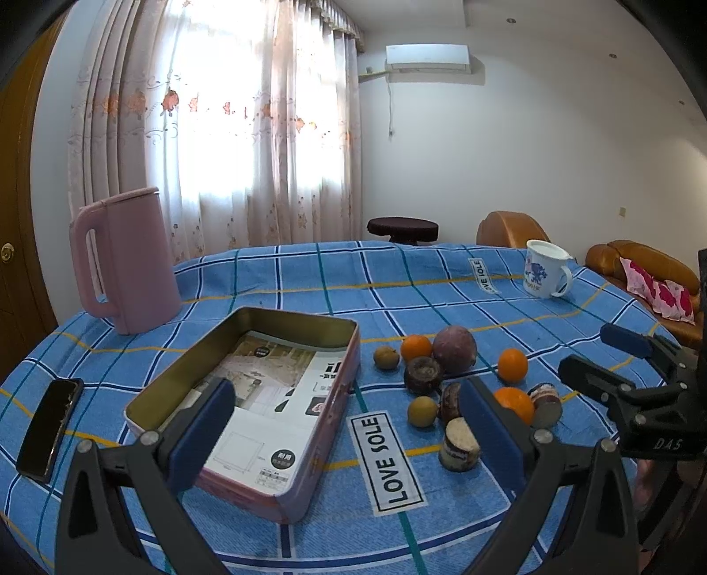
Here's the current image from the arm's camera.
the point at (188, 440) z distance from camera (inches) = 2.6
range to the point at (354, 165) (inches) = 88.6
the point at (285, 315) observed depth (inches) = 11.8
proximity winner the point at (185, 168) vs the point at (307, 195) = point at (185, 168)
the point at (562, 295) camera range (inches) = 15.7
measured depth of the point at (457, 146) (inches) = 81.0
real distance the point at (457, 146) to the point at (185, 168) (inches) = 88.9
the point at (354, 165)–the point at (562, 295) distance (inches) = 88.8
